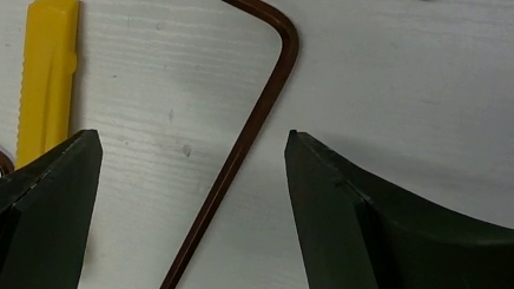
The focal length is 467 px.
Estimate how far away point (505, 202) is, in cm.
15.6
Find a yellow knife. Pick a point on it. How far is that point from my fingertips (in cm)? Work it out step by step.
Where the fingertips would meet: at (190, 141), depth ≈ 14.9 cm
Yellow knife: at (44, 84), depth ≈ 18.7 cm
Forward = object depth − fingertip depth = 18.7 − 14.9 = 3.8 cm
Right of the fingertips ≈ -5.9 cm
Down from the fingertips ≈ -1.7 cm
Total distance = √(forward² + right² + down²) = √(3.8² + (-5.9)² + (-1.7)²) = 7.2 cm
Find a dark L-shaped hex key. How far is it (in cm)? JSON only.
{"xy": [246, 133], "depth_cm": 17.3}
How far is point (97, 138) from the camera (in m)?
0.147
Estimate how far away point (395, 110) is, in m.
0.160
